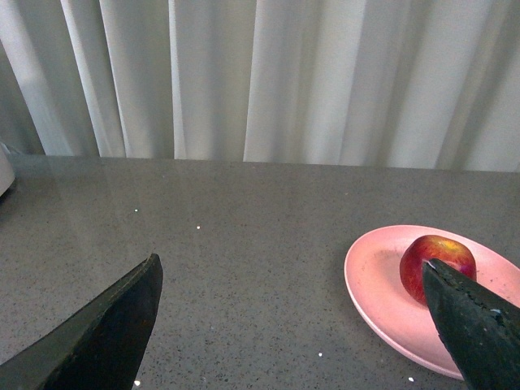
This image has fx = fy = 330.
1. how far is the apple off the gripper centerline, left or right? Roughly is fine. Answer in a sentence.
Centering the tool tip on the apple calls for a sideways translation of 180 mm right.
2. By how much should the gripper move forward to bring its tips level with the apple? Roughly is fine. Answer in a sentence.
Only counting the approach direction, the apple is forward of the fingertip plane by 207 mm.
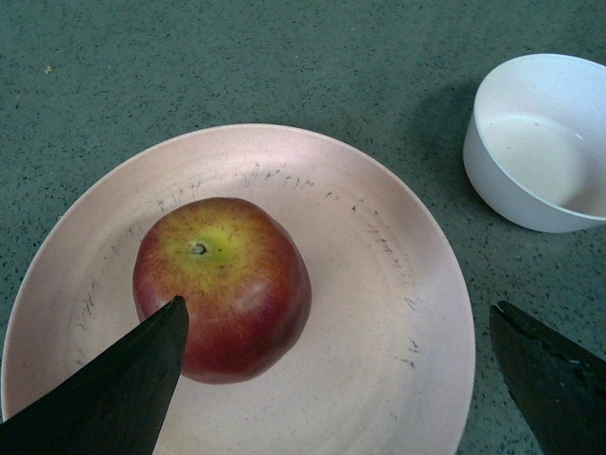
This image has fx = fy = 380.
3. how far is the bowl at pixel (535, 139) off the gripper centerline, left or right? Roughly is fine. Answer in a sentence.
Centering the tool tip on the bowl at pixel (535, 139) calls for a sideways translation of 157 mm right.
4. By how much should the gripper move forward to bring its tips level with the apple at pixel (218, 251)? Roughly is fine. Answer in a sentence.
Only counting the approach direction, the apple is forward of the fingertip plane by 44 mm.
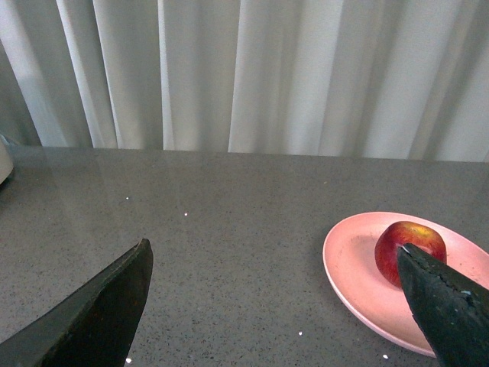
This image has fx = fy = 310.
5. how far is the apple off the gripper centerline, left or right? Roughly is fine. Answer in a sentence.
Centering the tool tip on the apple calls for a sideways translation of 180 mm right.
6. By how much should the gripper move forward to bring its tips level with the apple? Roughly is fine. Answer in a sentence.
Only counting the approach direction, the apple is forward of the fingertip plane by 209 mm.
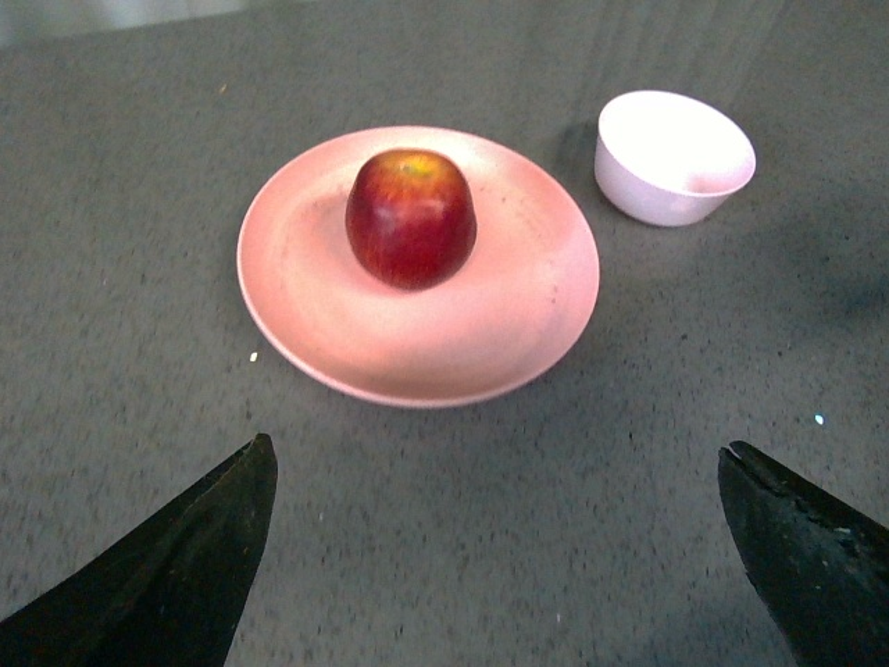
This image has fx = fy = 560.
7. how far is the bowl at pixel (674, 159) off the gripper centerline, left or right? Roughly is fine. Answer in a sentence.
Centering the tool tip on the bowl calls for a sideways translation of 183 mm right.
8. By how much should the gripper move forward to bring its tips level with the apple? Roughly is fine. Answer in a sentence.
Only counting the approach direction, the apple is forward of the fingertip plane by 215 mm.
